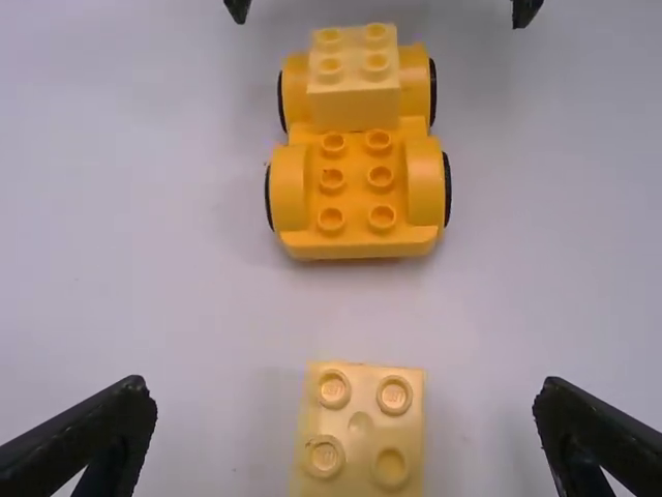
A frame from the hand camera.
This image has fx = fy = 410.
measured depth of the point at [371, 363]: 13.0 cm.
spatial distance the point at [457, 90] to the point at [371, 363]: 12.8 cm.
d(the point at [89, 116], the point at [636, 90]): 25.3 cm.
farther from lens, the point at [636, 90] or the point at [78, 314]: The point at [636, 90].
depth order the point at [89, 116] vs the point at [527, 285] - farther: The point at [89, 116].
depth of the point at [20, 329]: 14.7 cm.
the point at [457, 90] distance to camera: 18.2 cm.
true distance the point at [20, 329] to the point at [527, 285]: 18.3 cm.
